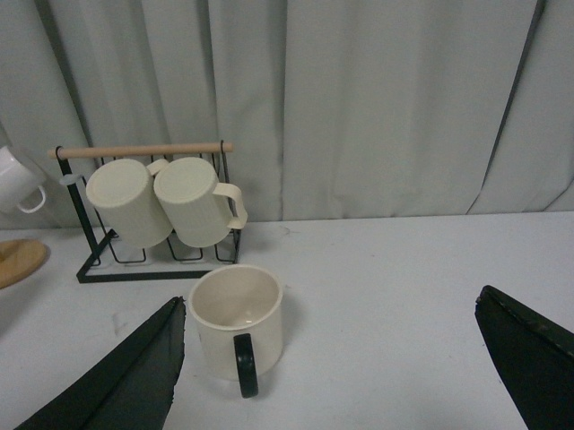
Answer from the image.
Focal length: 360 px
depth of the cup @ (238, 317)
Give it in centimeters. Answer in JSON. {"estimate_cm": 44.1}
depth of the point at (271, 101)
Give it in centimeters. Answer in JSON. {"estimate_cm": 50.0}
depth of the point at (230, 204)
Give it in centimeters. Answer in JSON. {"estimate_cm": 47.1}
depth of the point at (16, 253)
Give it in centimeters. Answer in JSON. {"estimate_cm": 55.6}
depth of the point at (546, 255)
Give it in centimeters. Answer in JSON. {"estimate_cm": 54.0}
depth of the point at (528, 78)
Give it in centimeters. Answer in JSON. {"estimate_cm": 48.2}
